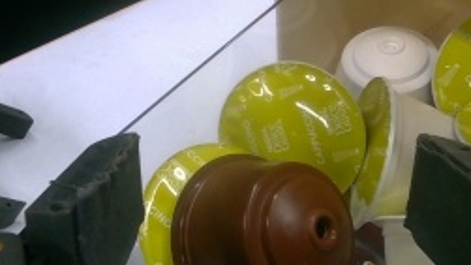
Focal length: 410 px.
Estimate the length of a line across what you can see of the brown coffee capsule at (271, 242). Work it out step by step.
Real span ≈ 4.8 cm
Opposite edges: (171, 242), (351, 242)
Span in pixels = 351 − 171 = 180 px
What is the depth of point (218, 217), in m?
0.105
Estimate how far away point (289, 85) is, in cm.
14.0
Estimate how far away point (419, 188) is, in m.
0.087
